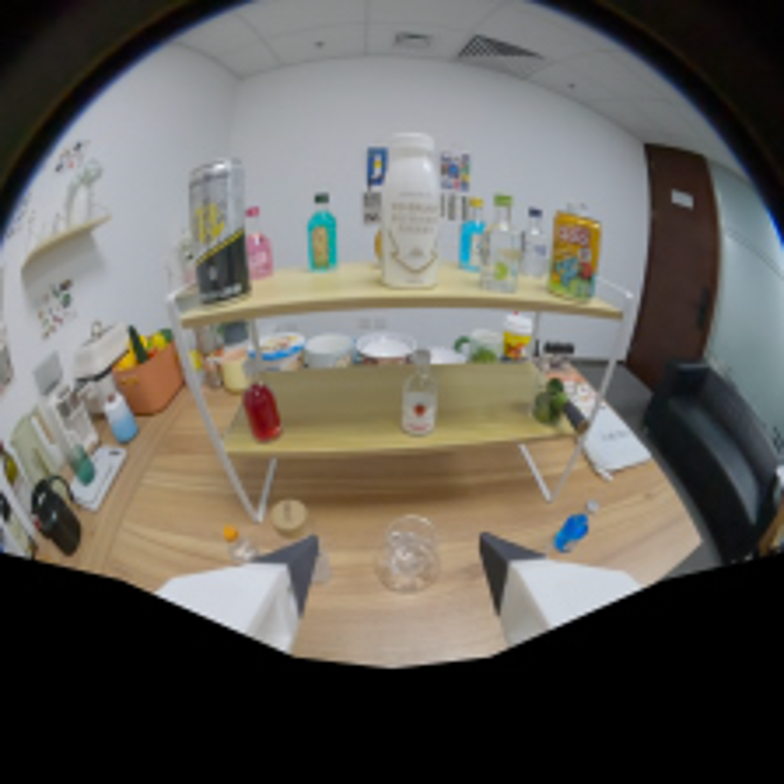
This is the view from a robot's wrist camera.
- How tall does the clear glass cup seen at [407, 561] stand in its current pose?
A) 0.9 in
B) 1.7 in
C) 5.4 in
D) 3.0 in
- D)
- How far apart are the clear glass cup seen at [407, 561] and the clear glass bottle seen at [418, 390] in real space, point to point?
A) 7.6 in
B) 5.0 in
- A)
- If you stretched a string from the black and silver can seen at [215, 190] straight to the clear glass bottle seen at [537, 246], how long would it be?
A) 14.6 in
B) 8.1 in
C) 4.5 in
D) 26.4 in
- A)
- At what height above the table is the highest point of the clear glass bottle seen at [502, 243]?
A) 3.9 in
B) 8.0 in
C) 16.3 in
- C)
